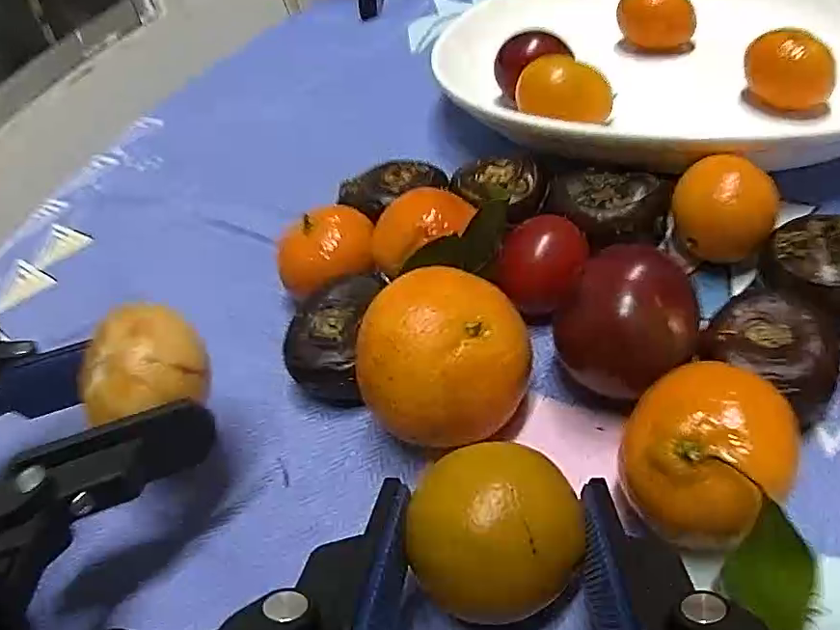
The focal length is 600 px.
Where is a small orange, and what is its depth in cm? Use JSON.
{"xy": [495, 531], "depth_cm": 10.5}
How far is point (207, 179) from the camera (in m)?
0.311
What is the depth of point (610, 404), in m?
0.162
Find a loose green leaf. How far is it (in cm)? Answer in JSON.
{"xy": [767, 567], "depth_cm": 10.5}
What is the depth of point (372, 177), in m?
0.228
